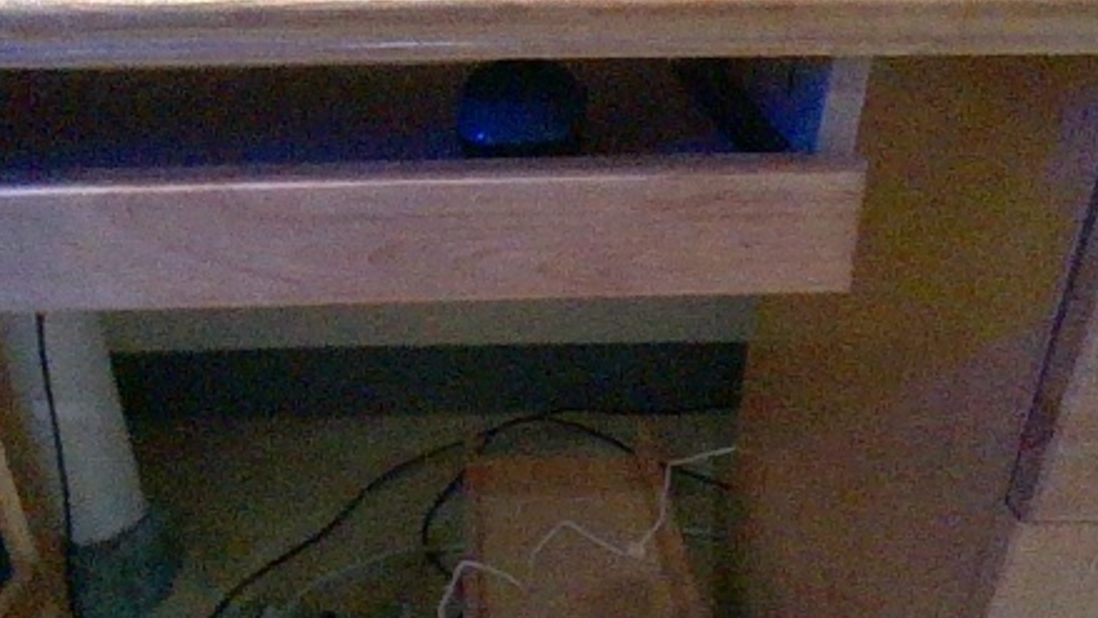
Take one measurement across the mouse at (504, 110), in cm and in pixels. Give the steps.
Physical size ≈ 4.6 cm
Opposite edges: (456, 110), (584, 110)
Size in pixels = 584 − 456 = 128 px
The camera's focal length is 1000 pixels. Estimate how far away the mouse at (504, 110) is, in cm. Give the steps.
Distance = focal length × physical size ÷ size in pixels = 1000 × 4.6 ÷ 128 = 35.9 cm
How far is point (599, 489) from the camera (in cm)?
125.6
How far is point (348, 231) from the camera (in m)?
0.343
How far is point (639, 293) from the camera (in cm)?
35.8
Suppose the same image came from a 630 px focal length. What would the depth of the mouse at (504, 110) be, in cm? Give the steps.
Distance = focal length × physical size ÷ size in pixels = 630 × 4.6 ÷ 128 = 22.6 cm
